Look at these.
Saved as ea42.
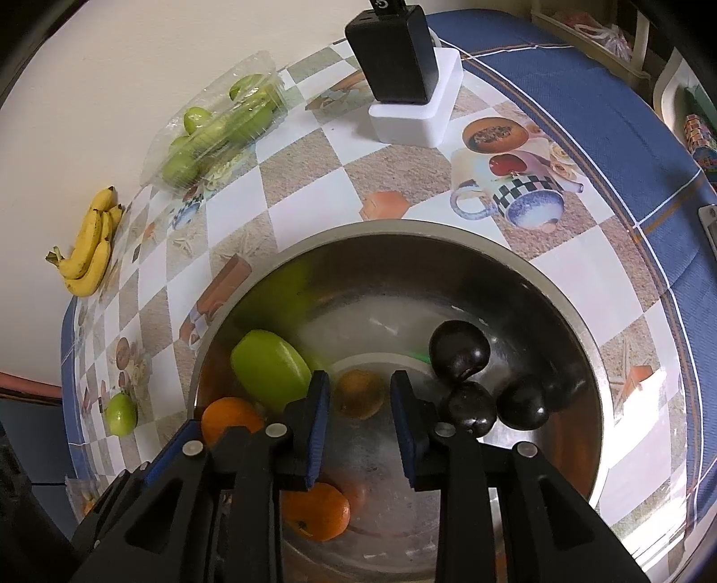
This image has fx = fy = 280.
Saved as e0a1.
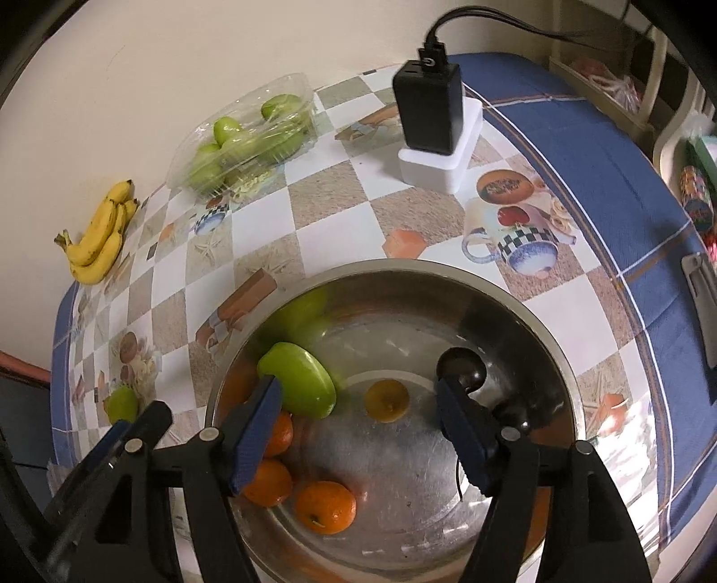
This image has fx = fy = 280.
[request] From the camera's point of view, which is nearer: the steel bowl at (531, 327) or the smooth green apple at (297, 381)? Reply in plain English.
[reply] The steel bowl is closest.
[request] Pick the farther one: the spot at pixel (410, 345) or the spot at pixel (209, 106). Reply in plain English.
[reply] The spot at pixel (209, 106) is the farther one.
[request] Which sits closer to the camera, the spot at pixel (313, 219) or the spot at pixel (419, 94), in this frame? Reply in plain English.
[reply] Should be the spot at pixel (419, 94).
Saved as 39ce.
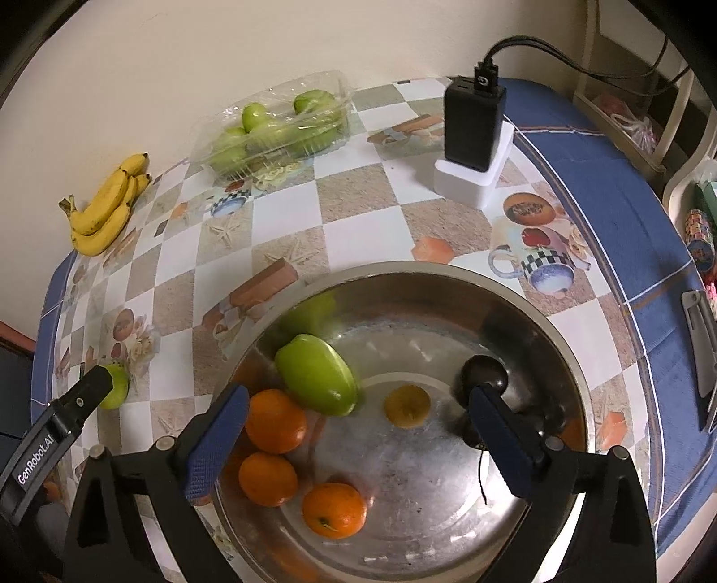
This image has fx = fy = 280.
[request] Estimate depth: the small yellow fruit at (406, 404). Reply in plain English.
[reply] 0.142m or so.
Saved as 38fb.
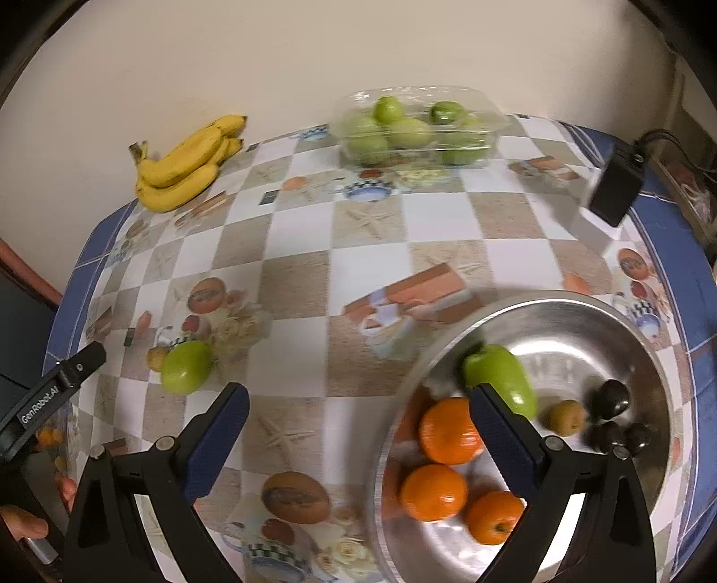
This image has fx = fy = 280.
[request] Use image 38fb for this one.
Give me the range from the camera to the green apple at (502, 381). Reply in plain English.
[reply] Roughly 0.136m from the viewpoint.
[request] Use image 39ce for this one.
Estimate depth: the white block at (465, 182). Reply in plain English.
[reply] It's about 0.185m away.
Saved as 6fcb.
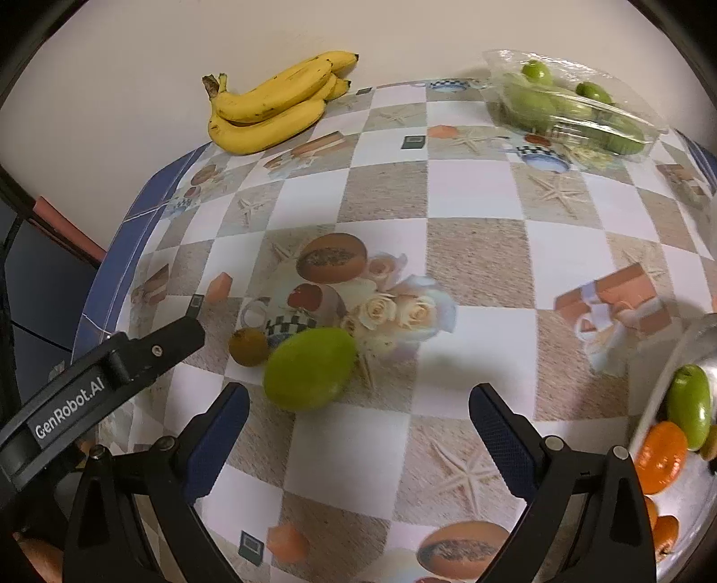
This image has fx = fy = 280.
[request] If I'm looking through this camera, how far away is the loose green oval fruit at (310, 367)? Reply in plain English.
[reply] It's 0.128m away.
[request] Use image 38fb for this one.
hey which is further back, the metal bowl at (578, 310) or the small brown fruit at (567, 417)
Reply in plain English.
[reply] That would be the metal bowl.
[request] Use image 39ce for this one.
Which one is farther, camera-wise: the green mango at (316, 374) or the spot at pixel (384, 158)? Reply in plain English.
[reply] It's the spot at pixel (384, 158).
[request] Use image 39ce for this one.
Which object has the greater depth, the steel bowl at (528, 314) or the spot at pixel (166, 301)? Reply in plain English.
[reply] I'd go with the spot at pixel (166, 301).
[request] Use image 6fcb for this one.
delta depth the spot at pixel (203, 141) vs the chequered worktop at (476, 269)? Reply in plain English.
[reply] The spot at pixel (203, 141) is 0.244m farther back.
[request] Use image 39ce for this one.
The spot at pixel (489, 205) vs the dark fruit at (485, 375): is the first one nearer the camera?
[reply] no
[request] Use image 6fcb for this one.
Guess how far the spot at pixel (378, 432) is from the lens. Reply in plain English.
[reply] 0.136m or so.
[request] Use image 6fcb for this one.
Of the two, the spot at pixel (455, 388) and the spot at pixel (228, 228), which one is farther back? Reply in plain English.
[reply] The spot at pixel (228, 228) sits farther back.
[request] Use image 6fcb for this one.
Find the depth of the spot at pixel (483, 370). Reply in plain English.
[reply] Its depth is about 0.130m.
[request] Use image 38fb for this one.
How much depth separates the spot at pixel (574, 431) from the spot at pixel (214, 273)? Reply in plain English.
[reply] About 0.136m.
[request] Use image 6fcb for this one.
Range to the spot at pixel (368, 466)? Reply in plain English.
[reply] Maybe 0.130m.
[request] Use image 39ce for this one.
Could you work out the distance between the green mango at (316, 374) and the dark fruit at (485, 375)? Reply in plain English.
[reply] Just about 0.094m.
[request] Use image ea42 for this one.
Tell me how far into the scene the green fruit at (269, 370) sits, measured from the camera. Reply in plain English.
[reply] 0.134m or so.
